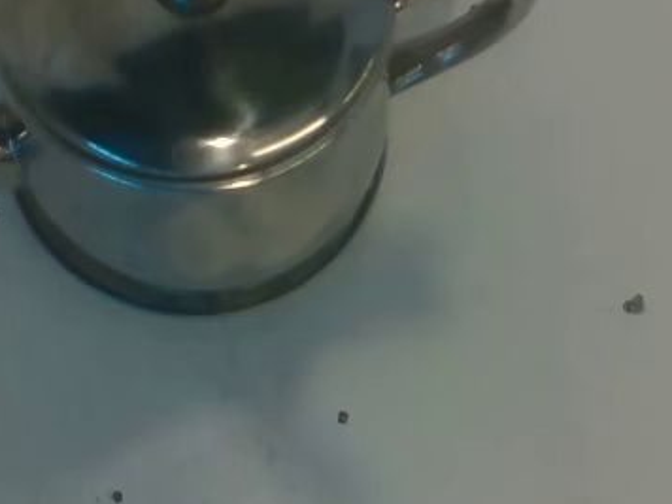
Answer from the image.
How much distance lies between the teapot at pixel (187, 78) and the point at (36, 489), point to point?
Answer: approximately 12.6cm
dist the point at (316, 150) to the point at (68, 489)?
Answer: approximately 11.7cm
farther from camera: the teapot at pixel (187, 78) than the point at (395, 212)? True or false?
Answer: false
